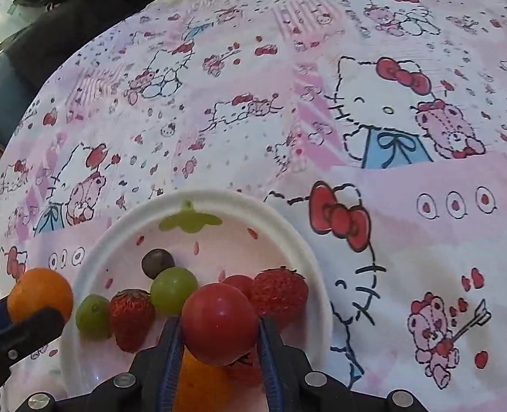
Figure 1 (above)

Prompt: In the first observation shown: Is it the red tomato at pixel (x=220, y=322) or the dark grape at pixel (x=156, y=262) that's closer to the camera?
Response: the red tomato

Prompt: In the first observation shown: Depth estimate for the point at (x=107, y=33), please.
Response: 465 millimetres

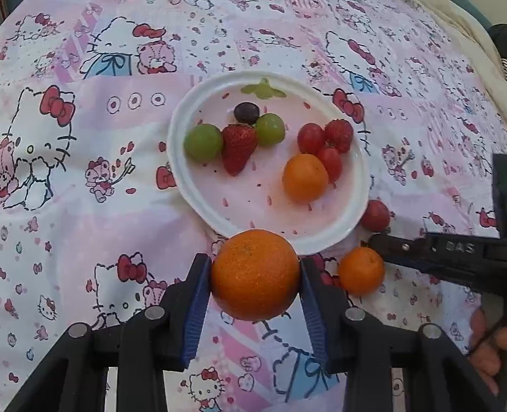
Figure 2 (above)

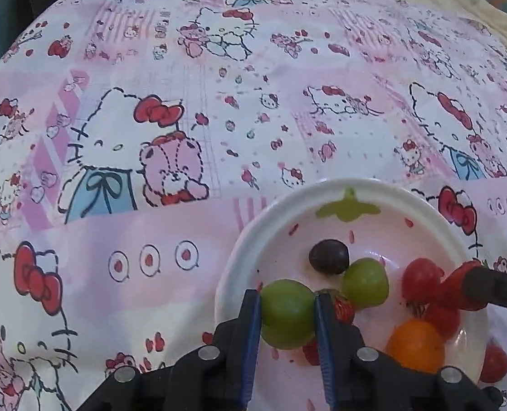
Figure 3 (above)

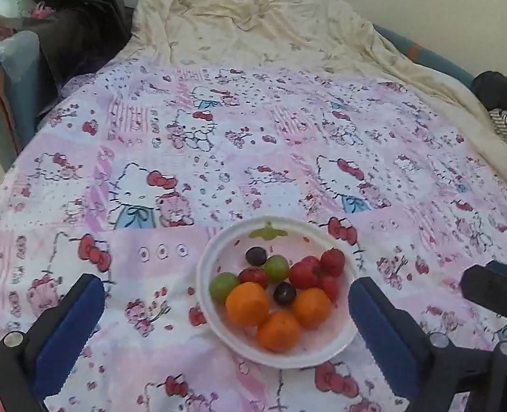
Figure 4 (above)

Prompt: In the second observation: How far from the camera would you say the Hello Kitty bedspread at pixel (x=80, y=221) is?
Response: 169 millimetres

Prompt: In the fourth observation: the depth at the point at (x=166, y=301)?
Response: 285 millimetres

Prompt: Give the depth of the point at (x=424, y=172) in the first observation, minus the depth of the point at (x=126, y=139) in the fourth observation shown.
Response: -275 millimetres

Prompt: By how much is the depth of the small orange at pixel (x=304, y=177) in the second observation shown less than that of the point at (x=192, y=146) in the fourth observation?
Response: 257 millimetres

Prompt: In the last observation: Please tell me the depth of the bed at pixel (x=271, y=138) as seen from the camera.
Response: 540 millimetres

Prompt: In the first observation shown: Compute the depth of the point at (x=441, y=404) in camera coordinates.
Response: 104 millimetres

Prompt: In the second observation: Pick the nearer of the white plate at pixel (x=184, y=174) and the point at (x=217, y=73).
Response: the white plate at pixel (x=184, y=174)

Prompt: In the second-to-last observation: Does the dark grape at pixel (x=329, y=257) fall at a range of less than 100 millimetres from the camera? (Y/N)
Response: N

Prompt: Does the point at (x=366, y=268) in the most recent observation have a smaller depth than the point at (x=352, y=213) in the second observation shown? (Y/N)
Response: N

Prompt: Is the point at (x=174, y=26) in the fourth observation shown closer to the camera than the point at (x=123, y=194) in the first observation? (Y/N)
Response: N

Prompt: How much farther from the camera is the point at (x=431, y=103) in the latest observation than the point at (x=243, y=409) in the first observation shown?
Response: 688 millimetres

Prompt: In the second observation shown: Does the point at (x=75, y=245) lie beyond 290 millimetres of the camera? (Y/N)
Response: N

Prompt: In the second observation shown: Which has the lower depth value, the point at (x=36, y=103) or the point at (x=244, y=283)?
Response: the point at (x=244, y=283)

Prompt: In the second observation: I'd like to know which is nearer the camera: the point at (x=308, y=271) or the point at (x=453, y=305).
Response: the point at (x=308, y=271)

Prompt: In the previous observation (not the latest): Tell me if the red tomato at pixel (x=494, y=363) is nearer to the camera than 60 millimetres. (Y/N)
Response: N

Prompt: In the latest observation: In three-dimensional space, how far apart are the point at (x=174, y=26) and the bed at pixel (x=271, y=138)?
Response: 935 millimetres

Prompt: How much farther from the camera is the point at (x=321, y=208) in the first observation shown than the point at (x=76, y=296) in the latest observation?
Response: 95 millimetres

